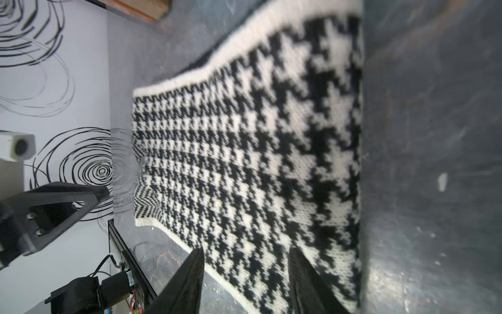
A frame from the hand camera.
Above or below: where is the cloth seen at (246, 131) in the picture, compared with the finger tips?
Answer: above
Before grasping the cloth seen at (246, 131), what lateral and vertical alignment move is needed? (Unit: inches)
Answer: 0.0 inches to the left, then 1.6 inches up
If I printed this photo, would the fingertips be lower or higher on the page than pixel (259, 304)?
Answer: higher
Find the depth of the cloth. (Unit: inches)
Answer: 5.6 inches
